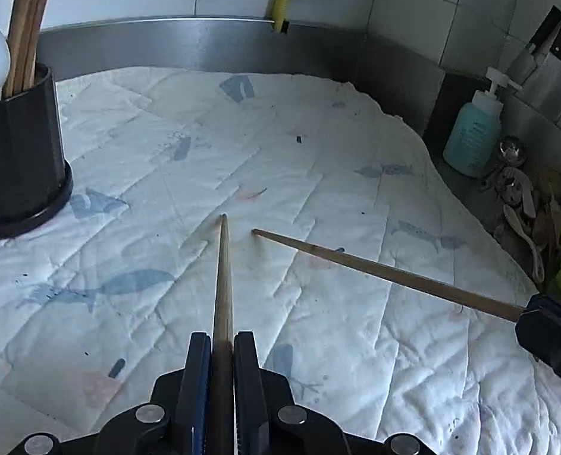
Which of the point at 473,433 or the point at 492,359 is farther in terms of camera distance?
the point at 492,359

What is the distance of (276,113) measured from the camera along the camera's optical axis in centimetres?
45.7

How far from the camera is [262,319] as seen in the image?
8.96 inches

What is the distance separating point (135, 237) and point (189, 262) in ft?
0.155

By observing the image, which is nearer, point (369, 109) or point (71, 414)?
point (71, 414)

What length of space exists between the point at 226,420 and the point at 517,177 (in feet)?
1.990

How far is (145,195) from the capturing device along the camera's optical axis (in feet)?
0.974

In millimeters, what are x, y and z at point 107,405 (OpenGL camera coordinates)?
(-88, -94, -161)

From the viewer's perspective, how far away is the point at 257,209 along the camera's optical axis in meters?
0.311

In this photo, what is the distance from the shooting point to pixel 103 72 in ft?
1.213

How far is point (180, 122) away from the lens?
0.402 m

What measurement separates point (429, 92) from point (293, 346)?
471mm

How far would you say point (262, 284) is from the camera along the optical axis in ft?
0.819

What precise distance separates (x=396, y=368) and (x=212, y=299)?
130 mm

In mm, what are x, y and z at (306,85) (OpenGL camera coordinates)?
(43, 211, -517)

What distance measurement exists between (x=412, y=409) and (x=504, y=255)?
0.811 ft

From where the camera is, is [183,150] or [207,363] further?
[183,150]

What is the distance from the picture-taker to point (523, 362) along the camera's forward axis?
0.244 meters

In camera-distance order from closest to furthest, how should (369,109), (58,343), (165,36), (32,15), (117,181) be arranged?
(32,15) < (58,343) < (117,181) < (165,36) < (369,109)

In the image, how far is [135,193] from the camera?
29.6 cm

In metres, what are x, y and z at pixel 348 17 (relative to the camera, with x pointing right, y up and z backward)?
(0.129, 0.362, -0.555)

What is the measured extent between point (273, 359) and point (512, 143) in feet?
2.122

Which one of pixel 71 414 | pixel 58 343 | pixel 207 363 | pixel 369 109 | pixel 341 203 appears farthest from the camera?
pixel 369 109
